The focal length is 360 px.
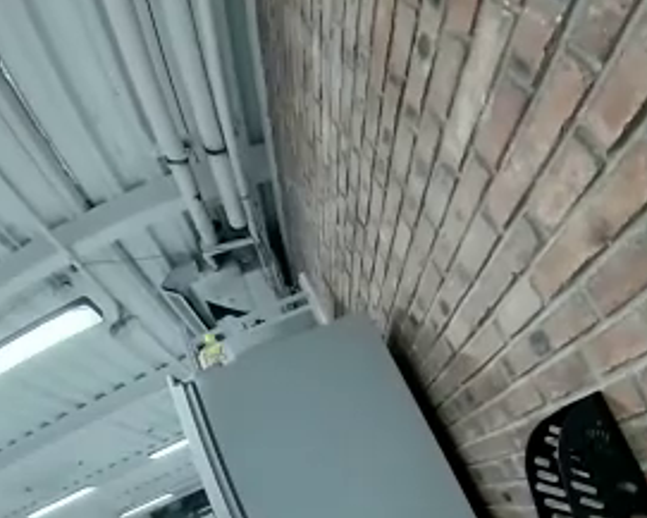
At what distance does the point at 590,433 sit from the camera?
316 mm

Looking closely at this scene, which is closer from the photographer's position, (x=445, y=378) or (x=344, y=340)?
(x=445, y=378)

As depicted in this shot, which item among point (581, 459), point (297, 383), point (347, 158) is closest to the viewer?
point (581, 459)

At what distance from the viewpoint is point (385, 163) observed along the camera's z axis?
751 millimetres

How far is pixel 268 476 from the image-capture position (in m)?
0.70

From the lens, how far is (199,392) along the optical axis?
830 millimetres

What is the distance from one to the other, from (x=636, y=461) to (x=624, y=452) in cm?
2.2

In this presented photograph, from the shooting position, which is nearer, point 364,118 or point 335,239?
point 364,118

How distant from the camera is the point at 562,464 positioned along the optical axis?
29.8cm

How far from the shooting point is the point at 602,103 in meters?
0.29

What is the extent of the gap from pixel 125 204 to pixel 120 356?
1683 mm

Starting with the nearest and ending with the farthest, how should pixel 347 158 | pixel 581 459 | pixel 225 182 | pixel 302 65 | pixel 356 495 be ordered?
1. pixel 581 459
2. pixel 356 495
3. pixel 347 158
4. pixel 302 65
5. pixel 225 182

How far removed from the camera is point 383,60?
0.64 metres

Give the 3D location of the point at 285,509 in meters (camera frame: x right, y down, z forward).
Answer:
(-0.101, 0.533, 0.658)

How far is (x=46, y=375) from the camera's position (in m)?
2.64

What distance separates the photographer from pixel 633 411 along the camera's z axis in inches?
11.65

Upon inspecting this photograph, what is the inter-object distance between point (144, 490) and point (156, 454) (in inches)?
19.98

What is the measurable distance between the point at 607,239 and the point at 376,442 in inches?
25.54

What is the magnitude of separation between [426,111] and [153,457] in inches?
186.18

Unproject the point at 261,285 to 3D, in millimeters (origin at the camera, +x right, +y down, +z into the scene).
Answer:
(-414, 165, 2456)

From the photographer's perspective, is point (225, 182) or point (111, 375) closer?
point (225, 182)

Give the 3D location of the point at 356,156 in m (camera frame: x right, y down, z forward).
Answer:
(0.074, -0.241, 0.877)

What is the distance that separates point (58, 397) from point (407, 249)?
3625 mm
